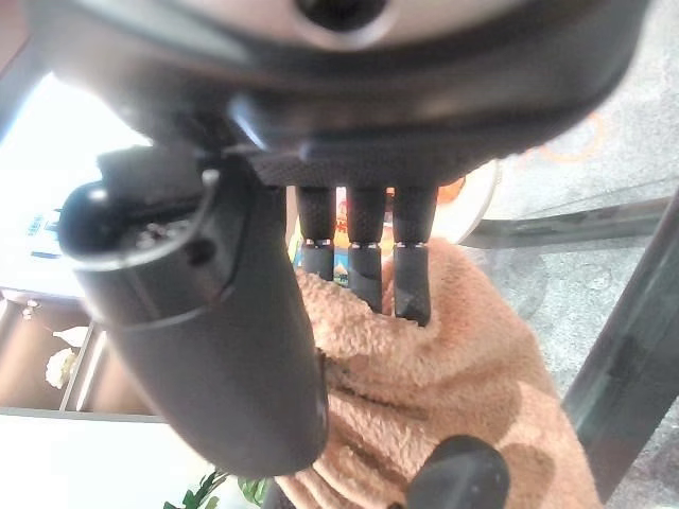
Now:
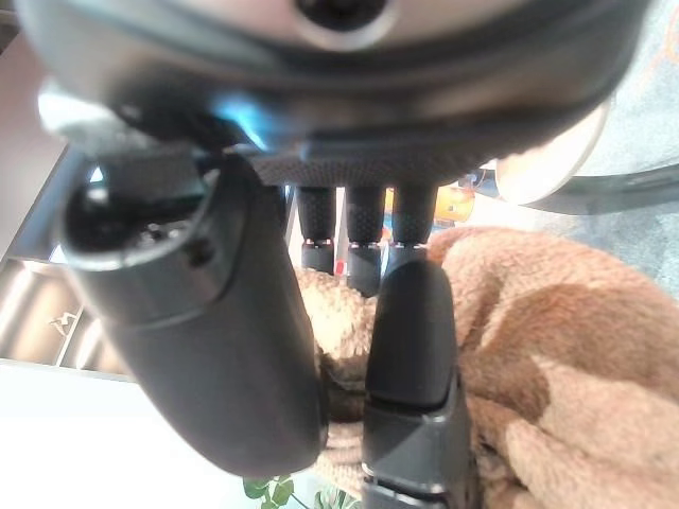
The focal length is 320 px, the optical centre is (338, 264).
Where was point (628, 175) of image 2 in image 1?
[518, 221]
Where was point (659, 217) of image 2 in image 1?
[542, 256]
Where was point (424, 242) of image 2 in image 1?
on the gripper
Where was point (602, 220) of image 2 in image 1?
[500, 254]
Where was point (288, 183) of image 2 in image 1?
on the gripper
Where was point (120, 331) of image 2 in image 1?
on the gripper
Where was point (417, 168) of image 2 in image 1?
on the gripper
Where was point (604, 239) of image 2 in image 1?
[502, 271]
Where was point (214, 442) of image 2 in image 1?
on the gripper
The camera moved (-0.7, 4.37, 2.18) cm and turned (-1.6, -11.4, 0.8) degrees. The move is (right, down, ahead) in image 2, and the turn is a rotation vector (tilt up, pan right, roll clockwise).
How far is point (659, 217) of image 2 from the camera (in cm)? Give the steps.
In image 1: (542, 256)
Lens distortion: small
With the camera's turn undone = (542, 256) rotated by (1.6, 11.4, -0.8) degrees = (646, 241)
Disparity in y = 241 - 217 = 24 px
Pixels from centre = 241 - 264 = -23 px
Depth = (focal length * move down - pixels from centre * move ahead) / disparity = (320 * 4.37 - (-23) * 2.18) / 24 = (1398.4 - (-50.14)) / 24 = 1448.54 / 24 = 60.4 cm
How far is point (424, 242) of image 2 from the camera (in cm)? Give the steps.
In image 1: it moves with the camera, so can't triangulate
Depth: about 11.5 cm
